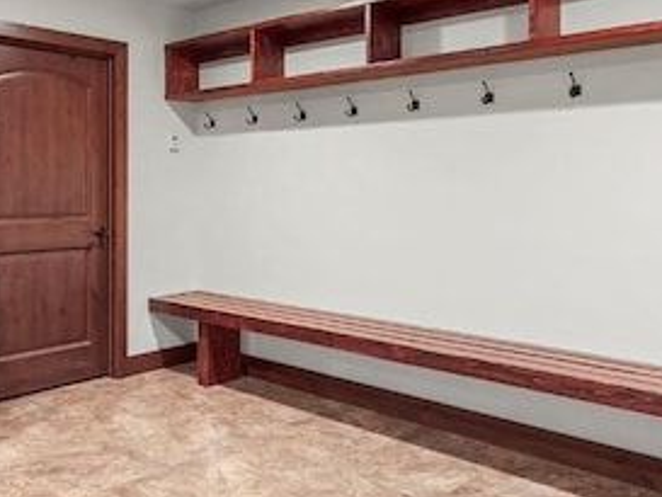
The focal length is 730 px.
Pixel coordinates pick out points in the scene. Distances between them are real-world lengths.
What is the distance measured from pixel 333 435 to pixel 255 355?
1.19 metres

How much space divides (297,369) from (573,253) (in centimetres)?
190

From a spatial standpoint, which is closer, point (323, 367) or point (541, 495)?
point (541, 495)

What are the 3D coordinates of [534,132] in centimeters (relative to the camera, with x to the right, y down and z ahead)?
(94, -56, 351)

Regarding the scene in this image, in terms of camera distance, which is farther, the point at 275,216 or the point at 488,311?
the point at 275,216

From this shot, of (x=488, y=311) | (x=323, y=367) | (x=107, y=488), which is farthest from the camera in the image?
(x=323, y=367)

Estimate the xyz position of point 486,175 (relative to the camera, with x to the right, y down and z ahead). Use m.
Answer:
(0.75, -0.37, 3.68)

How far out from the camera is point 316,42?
4.37m

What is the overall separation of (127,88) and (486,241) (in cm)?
248

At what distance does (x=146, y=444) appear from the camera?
11.8 ft

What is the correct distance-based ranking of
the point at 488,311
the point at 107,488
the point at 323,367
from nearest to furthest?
the point at 107,488 → the point at 488,311 → the point at 323,367

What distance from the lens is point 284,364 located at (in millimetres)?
4679

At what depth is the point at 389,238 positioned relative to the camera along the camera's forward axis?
4070 millimetres

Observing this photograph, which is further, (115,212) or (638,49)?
(115,212)

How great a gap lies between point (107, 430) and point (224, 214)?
168cm

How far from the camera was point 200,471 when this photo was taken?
10.8 feet

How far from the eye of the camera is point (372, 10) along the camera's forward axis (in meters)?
3.72

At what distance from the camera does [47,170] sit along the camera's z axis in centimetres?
432

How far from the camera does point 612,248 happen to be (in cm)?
332

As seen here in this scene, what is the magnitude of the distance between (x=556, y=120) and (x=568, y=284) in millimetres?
750

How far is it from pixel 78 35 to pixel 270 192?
1539mm

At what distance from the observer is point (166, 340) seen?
16.6 feet

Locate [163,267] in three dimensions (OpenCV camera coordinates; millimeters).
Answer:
(-1159, 123, 4965)
